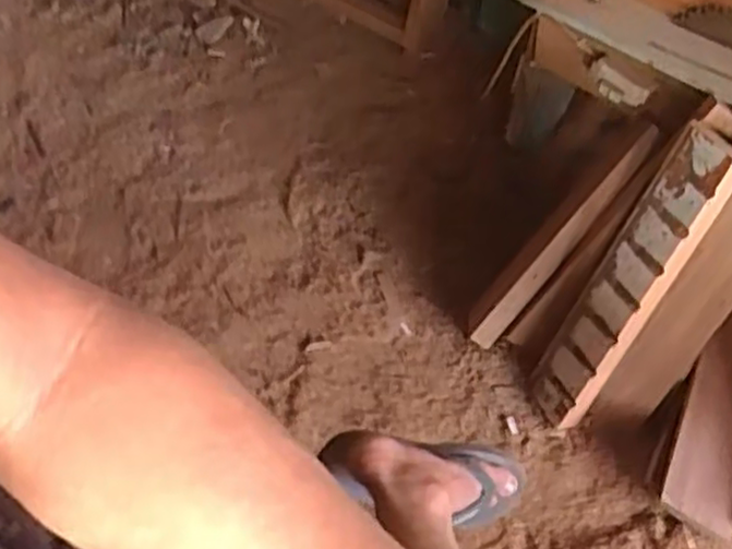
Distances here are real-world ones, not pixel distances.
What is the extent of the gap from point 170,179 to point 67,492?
1616 mm

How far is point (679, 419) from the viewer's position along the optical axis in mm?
1266

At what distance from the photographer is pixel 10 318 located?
325 mm

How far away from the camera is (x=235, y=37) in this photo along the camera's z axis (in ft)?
6.57

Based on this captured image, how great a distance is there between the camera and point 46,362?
0.34m

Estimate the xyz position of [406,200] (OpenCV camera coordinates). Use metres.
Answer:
(0.103, -0.175, 1.800)

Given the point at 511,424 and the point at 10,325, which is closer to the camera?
the point at 10,325

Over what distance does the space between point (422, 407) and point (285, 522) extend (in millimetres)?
1074

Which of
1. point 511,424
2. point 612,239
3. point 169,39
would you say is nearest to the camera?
point 612,239

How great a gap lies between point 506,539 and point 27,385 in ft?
3.47

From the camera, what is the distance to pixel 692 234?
1.10 m

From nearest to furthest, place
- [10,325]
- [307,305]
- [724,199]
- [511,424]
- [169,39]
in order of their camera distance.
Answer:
[10,325] → [724,199] → [511,424] → [307,305] → [169,39]

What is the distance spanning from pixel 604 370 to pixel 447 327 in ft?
1.07

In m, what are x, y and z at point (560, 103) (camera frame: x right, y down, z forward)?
(0.401, -0.352, 1.511)

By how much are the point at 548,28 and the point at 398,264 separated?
0.57m

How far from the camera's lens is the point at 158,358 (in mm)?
356

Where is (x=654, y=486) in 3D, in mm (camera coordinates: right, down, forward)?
(496, 364, 1276)

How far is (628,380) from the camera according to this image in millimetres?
1298

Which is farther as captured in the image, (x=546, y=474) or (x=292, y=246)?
(x=292, y=246)

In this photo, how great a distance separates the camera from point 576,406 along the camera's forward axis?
131.6 centimetres

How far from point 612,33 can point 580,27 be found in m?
0.06

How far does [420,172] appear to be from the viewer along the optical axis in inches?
70.76

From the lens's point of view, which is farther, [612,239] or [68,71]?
[68,71]
